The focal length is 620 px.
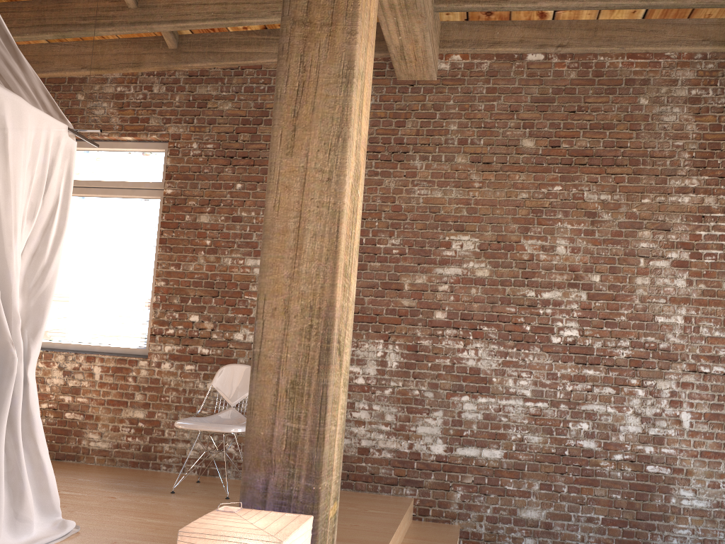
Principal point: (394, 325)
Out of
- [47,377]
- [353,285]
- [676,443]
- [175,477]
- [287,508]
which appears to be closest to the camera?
[287,508]

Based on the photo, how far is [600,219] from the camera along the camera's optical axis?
15.0 feet

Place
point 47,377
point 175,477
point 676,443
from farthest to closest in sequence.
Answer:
1. point 47,377
2. point 175,477
3. point 676,443

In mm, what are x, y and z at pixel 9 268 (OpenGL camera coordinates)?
(-1774, 267, -2882)

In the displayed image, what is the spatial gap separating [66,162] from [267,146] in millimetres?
1995

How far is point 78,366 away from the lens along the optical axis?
5.10 m

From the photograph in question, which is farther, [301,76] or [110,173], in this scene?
[110,173]

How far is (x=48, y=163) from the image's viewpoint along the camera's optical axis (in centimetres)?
310

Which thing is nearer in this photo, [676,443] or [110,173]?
[676,443]

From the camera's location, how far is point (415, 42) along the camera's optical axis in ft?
13.6

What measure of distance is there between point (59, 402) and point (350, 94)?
13.7ft

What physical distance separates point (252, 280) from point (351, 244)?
2.83 metres

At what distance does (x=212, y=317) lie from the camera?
4.96 metres

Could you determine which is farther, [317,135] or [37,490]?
[37,490]

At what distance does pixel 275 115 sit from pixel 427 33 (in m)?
2.25

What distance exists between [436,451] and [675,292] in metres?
2.06

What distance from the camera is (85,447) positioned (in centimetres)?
505

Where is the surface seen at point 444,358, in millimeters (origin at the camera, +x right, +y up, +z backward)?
(380, -245, -4669)

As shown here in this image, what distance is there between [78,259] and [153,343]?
1034mm

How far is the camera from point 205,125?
5.07 m

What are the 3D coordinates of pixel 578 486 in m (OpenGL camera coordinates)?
(1.33, -1.15, -4.48)

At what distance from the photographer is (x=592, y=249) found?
180 inches

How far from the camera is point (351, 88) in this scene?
2154 mm
